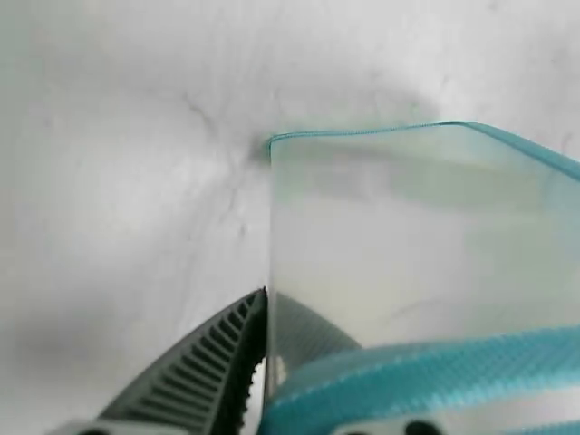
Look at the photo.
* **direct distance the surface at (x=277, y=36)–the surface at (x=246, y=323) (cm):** 21.0
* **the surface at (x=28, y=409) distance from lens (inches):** 10.7
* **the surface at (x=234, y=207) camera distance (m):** 0.260
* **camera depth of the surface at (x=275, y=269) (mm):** 195
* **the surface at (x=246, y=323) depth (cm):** 9.1
